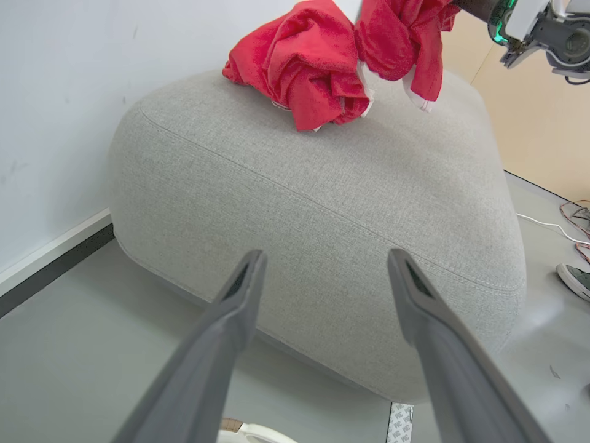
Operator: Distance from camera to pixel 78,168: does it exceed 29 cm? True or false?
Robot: True.
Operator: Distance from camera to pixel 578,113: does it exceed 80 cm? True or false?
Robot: True.
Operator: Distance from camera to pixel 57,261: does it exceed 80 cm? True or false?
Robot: False.
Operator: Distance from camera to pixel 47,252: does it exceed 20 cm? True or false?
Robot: True.
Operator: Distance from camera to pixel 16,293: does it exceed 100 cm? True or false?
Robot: False.
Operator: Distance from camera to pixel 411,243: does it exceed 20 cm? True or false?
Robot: True.
